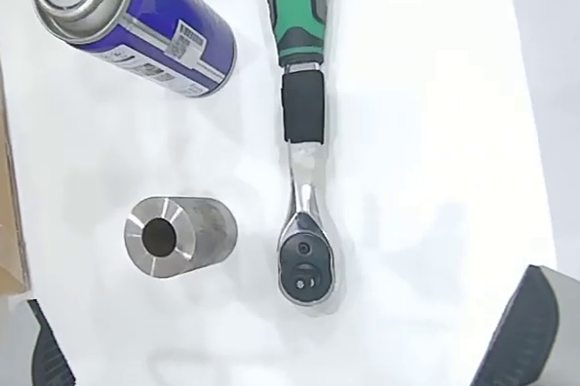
the metal cylinder at pixel x=175, y=236 longest dimension: 6 cm
the metal cylinder at pixel x=175, y=236 camera depth: 22 cm
the metal cylinder at pixel x=175, y=236 width across: 3 cm
